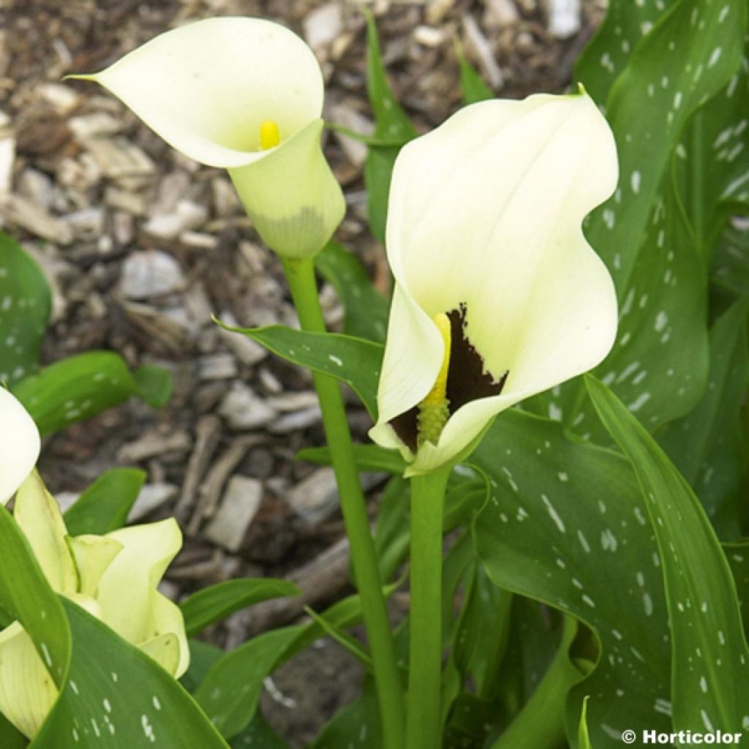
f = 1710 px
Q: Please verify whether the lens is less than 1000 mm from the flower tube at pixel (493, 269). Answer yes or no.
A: Yes.
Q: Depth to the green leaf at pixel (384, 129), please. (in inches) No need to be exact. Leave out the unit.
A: 29
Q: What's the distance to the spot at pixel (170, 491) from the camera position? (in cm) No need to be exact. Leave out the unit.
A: 87
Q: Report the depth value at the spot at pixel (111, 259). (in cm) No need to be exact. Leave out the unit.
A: 94
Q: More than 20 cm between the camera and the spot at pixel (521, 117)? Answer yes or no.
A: Yes.
